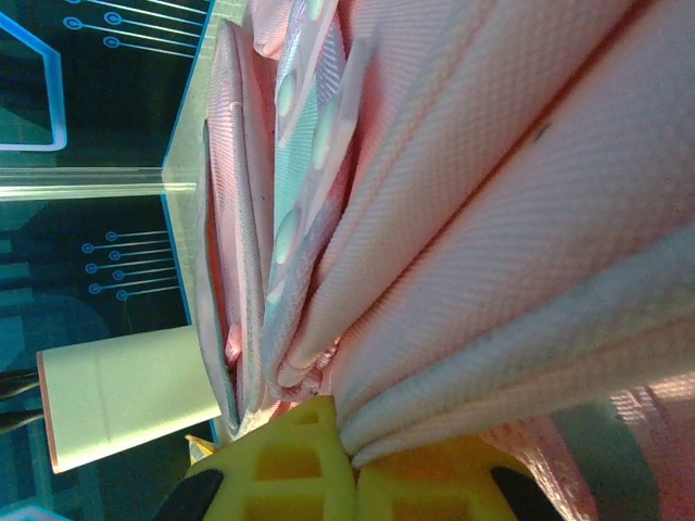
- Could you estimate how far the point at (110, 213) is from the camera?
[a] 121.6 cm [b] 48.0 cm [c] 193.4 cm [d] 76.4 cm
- d
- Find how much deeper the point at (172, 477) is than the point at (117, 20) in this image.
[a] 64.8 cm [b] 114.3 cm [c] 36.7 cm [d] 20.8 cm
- d
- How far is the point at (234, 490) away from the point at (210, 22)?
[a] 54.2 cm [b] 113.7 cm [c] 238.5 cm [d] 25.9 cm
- a
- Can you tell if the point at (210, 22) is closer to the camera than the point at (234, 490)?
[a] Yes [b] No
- b
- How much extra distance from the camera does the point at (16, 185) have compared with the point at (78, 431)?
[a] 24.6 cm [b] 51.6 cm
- a
